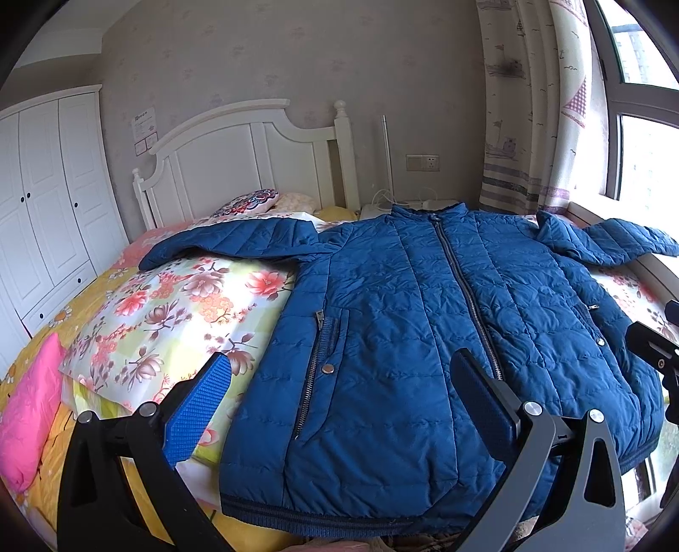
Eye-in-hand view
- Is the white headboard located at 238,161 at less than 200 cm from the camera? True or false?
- True.
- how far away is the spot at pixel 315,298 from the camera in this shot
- 36.5 cm.
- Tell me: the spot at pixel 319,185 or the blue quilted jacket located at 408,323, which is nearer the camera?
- The blue quilted jacket located at 408,323.
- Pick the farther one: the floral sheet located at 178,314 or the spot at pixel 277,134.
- The spot at pixel 277,134.
